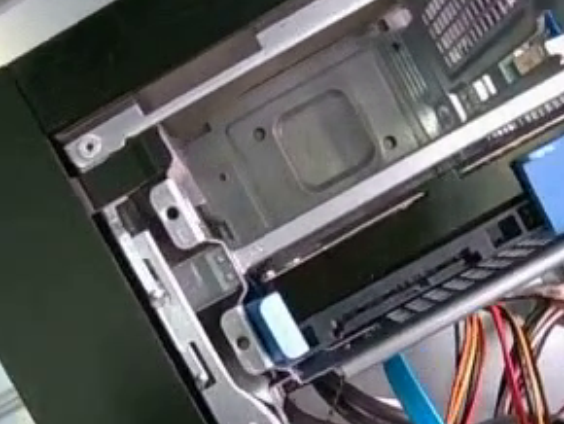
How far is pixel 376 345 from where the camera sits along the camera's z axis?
198 mm

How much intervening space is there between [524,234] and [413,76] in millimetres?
167

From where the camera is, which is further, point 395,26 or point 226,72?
point 395,26

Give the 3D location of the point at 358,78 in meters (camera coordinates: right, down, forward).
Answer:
(0.033, -0.057, 0.348)

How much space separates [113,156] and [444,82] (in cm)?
20.0

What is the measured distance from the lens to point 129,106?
0.179m

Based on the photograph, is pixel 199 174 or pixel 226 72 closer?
pixel 226 72

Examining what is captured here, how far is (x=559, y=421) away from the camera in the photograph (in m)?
0.300

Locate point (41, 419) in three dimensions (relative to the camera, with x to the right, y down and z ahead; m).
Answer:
(-0.056, 0.048, 0.171)

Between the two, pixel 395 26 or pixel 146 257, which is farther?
pixel 395 26

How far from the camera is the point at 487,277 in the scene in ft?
0.669

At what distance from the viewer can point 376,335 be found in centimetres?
20.0

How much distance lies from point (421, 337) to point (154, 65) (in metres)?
0.095

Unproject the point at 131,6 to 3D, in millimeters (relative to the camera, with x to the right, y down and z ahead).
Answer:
(-34, -45, 174)

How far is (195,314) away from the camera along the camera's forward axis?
0.617 ft

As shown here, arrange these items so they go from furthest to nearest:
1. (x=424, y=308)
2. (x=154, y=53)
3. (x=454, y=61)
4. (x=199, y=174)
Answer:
(x=199, y=174) > (x=454, y=61) > (x=424, y=308) > (x=154, y=53)

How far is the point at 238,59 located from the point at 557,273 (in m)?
0.217

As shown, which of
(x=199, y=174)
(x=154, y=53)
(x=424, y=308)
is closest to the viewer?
(x=154, y=53)

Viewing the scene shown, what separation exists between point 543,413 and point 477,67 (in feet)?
0.421

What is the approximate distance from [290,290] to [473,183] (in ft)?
0.171

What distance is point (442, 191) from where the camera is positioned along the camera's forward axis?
0.194 meters

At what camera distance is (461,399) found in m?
0.272

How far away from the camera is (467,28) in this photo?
29.2 cm
